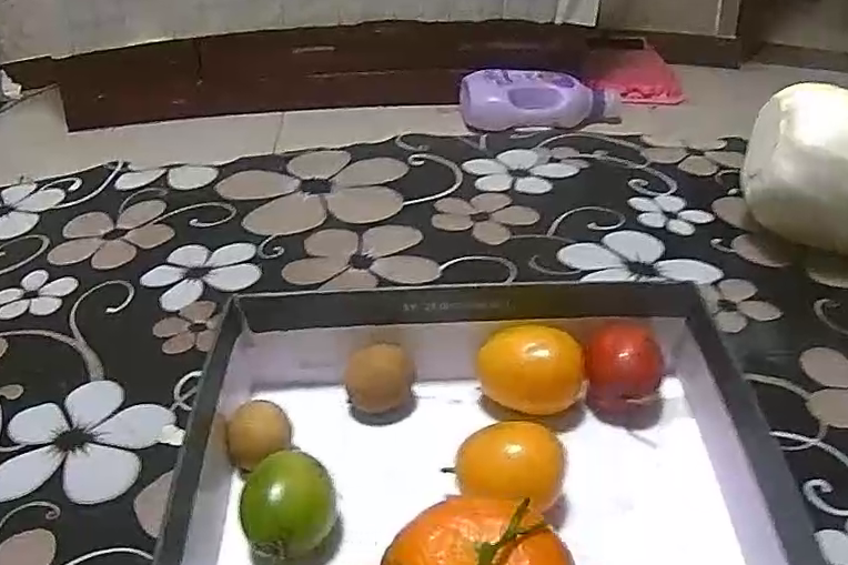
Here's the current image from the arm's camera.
<question>Ignore everything else; how wide is the red tomato? Write numbers in words.</question>
<answer>three centimetres</answer>
<question>So how far away from us is the tray in this picture? Write numbers in words.</question>
<answer>twenty-seven centimetres</answer>
<question>I need the actual distance from the red tomato at column 626, row 365 to the tray at column 682, row 505, not the on-screen one. Write numbers in words.</question>
<answer>five centimetres</answer>
